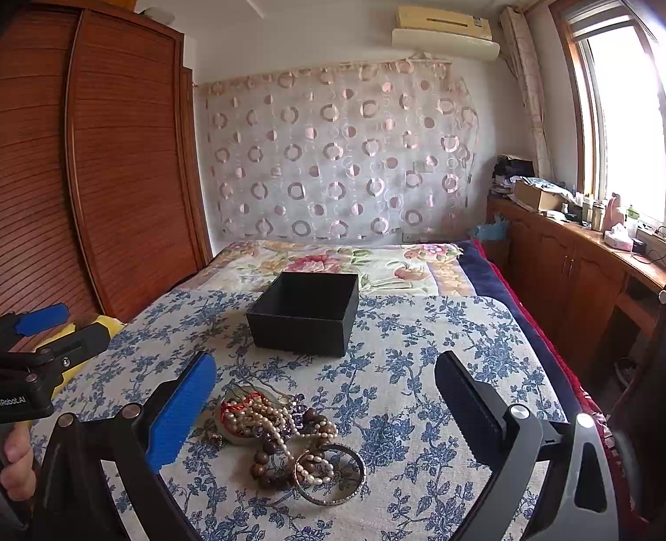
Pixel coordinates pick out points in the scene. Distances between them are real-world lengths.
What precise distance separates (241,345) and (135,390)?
6.80 inches

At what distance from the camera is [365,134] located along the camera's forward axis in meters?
1.915

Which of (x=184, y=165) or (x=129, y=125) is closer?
(x=129, y=125)

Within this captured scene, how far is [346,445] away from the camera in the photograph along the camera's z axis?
0.213 meters

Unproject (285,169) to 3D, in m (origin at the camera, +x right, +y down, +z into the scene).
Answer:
(-0.385, -0.829, 2.087)

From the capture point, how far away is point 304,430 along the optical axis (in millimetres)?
225

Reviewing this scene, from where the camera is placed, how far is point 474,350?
1.020ft

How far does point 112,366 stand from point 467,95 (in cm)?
251.9

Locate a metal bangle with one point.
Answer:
(330, 474)

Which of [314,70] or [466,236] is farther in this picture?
[466,236]

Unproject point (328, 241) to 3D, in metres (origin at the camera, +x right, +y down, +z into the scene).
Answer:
(-0.035, -0.249, 2.291)

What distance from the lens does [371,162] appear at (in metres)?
1.999

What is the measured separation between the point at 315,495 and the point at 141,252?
118.0 cm

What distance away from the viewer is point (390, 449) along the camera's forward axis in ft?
0.665

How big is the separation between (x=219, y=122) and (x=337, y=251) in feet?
5.340

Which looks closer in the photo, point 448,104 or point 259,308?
point 259,308

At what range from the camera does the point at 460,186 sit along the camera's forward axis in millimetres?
1951

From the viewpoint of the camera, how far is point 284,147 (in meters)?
2.010
